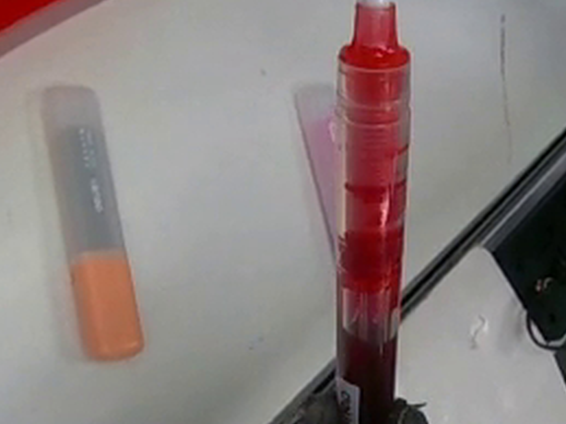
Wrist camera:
Q1. Looking at the picture, what's the actual width of the orange highlighter @ (103,289)?
(A) 4 cm
(B) 2 cm
(C) 8 cm
A1. (B) 2 cm

Q2. Could you tell me how long the orange highlighter @ (103,289) is in the real world?
(A) 54 cm
(B) 25 cm
(C) 12 cm
A2. (C) 12 cm

Q3. When you look at this photo, can you tell me which of the two, the orange highlighter @ (103,289) or the thin red plastic pen @ (370,110), is positioned farther away from the camera that took it?
(A) the thin red plastic pen
(B) the orange highlighter
A3. (B) the orange highlighter

